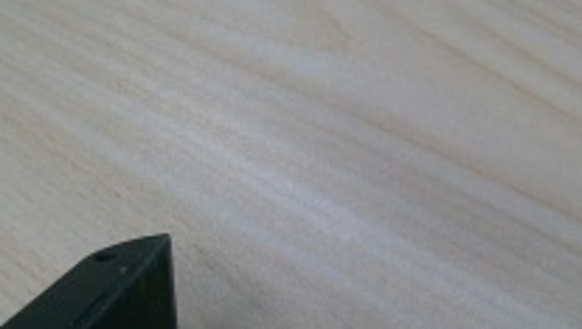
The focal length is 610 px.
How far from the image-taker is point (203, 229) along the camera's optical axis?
11.7 centimetres

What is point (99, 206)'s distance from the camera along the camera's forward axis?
0.12 meters

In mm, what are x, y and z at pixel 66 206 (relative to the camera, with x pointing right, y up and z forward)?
(-43, -8, 123)

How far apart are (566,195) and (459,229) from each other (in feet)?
0.07

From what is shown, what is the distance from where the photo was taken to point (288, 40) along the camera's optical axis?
141 mm

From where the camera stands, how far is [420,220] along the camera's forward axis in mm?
112

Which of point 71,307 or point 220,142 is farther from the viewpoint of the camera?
point 220,142

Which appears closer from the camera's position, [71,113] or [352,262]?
[352,262]

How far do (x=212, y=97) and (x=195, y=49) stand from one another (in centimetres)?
1.5

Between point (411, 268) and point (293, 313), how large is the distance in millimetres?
22

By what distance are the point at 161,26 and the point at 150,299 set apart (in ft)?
0.28

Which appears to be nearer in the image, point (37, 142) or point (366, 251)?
point (366, 251)

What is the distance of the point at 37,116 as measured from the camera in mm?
136

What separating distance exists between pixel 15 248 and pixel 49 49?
0.05m

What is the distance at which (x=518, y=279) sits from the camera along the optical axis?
0.10 metres

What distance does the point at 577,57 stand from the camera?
130 mm

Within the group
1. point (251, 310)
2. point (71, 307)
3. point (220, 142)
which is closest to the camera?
point (71, 307)

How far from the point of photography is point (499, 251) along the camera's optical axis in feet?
0.35

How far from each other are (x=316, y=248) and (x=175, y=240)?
2.6 centimetres

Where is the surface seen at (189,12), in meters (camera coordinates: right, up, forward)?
(-0.023, 0.035, 0.149)

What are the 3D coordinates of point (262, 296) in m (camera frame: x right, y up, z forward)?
(-0.005, -0.023, 0.108)

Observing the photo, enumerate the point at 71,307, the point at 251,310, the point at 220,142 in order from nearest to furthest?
the point at 71,307, the point at 251,310, the point at 220,142

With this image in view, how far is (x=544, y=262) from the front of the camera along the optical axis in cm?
10.5
